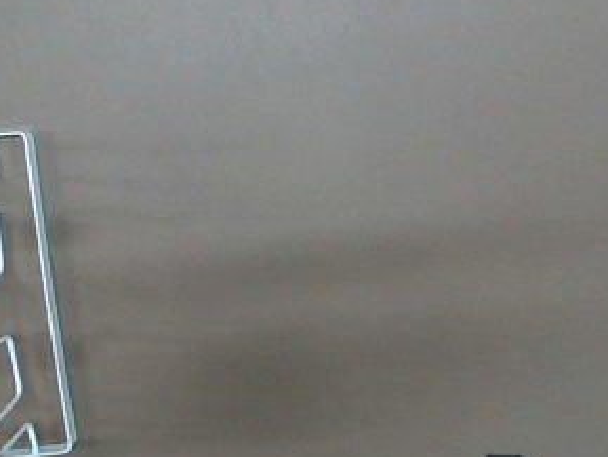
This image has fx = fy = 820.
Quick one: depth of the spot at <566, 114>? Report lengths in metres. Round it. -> Maybe 0.54 m.
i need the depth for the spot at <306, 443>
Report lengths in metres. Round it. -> Maybe 0.58 m.
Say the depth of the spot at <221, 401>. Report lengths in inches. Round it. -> Around 23 in.
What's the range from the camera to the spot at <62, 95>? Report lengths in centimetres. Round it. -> Its depth is about 53 cm.
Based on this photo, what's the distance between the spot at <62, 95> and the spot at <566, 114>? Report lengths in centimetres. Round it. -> About 34 cm.
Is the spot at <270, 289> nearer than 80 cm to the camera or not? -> Yes.
